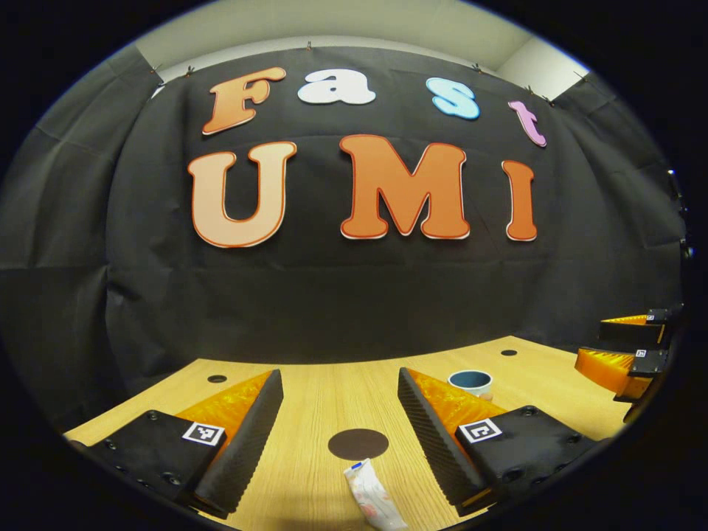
Which of the spot at pixel 459,322 and the spot at pixel 193,268 is the camera farther from?
the spot at pixel 459,322
For this image, determine the depth of the spot at pixel 515,186. Use millimetres. A rough figure will do.
562 mm
What's the distance between the spot at pixel 359,284 and the spot at pixel 186,360? Use millimetres. A rough figure will do.
555 mm
i need the depth for the spot at pixel 186,360
Use millimetres. A rough figure will do.
498 mm
Say the depth of the spot at pixel 359,284. Use millimetres. A rough figure will do.
545 mm
Give me the range from the camera to the spot at pixel 515,312. Use millimetres. A rough figure will do.
610 mm
What's the distance from my viewpoint to the spot at pixel 443,191? Use millimetres. A rough figure will do.
541 mm
